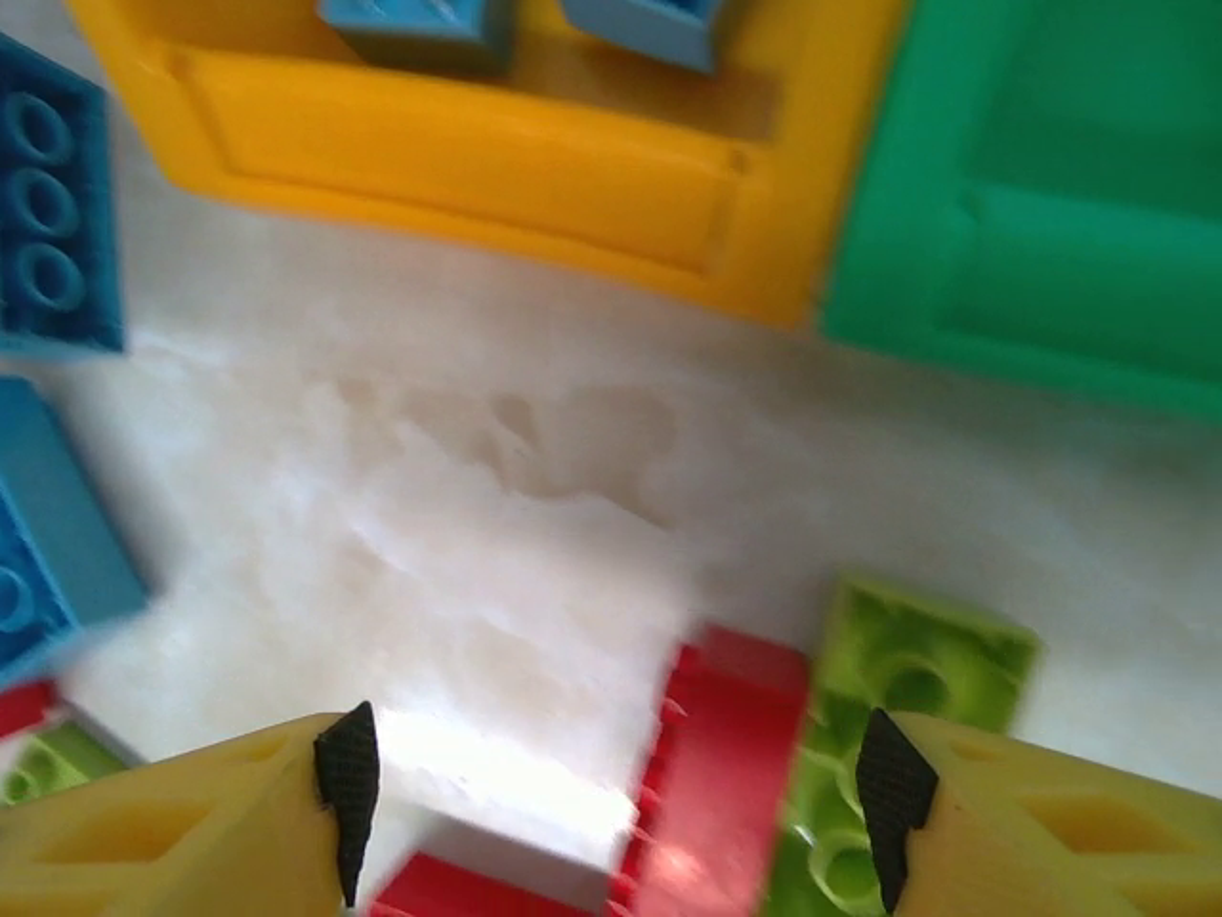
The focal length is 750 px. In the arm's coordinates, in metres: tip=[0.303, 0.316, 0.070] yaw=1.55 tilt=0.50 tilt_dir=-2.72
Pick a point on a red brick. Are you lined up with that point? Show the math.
Red brick: pixel (736, 746)
Where the gripper would land: (664, 670)
Gap right in the picture ~ 0.013 m
Gap up in the picture ~ -0.009 m
Picture right, in the arm's axes = (cos(yaw), sin(yaw)) = (cos(1.55), sin(1.55)) = (0.021, 1.000)
Picture up, in the arm's axes = (-sin(yaw), cos(yaw)) = (-1.000, 0.021)
Move = gap right * picture right + gap up * picture up = 0.013 * (0.021, 1.000) + (-0.009) * (-1.000, 0.021) = (0.009, 0.013) m
Goal = tip + move = (0.303, 0.316) + (0.009, 0.013) = (0.312, 0.329) m
Length of the move = sqrt(0.009**2 + 0.013**2) = 0.016 m
Lined up (within 0.02 m)? 0.016 < 0.02, so yes
